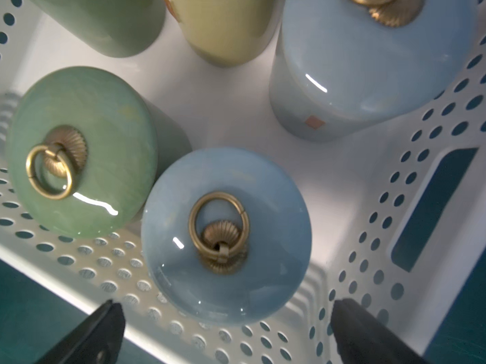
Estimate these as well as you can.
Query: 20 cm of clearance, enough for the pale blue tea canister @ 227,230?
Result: yes
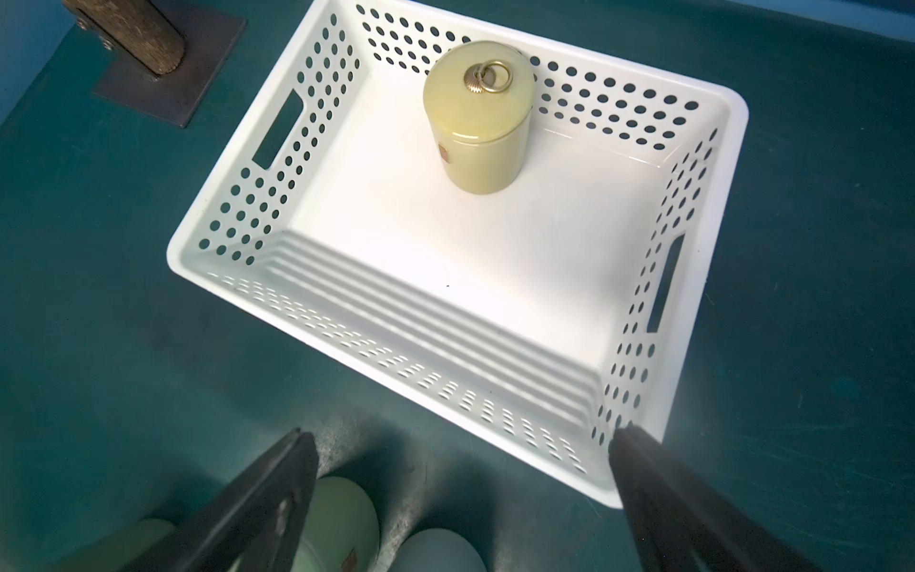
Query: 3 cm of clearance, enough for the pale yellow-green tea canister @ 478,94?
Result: no
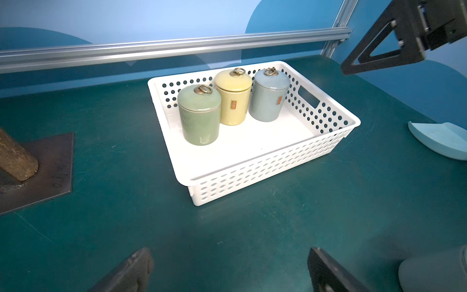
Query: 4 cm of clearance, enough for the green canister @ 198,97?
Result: no
